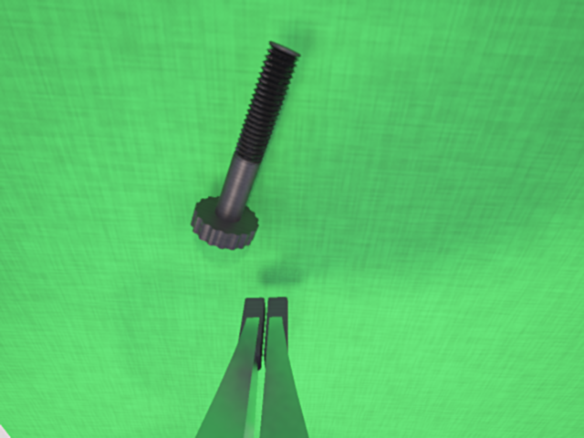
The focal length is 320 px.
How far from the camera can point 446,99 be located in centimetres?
8.6

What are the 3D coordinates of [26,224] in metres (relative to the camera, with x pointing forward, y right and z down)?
(0.107, -0.088, 0.002)

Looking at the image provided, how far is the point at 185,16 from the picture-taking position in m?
0.076

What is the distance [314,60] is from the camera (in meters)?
0.081

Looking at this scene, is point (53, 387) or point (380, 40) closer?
point (380, 40)

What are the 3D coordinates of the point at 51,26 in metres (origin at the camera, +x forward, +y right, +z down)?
(0.077, -0.058, -0.047)

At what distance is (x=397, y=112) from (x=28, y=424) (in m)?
0.238

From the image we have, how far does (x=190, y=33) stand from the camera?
0.078 m

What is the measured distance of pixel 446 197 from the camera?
10.1 cm

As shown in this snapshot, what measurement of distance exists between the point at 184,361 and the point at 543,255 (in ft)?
0.492

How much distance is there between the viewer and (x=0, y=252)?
11.3 centimetres

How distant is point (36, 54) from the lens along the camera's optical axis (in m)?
0.080

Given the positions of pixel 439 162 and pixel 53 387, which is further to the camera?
pixel 53 387

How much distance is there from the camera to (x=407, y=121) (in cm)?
8.9

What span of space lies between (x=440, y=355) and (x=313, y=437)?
0.297ft

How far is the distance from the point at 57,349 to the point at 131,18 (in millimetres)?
139

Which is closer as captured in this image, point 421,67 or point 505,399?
point 421,67

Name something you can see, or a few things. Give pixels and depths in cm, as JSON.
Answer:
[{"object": "bolt", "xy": [246, 158], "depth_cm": 8.1}]
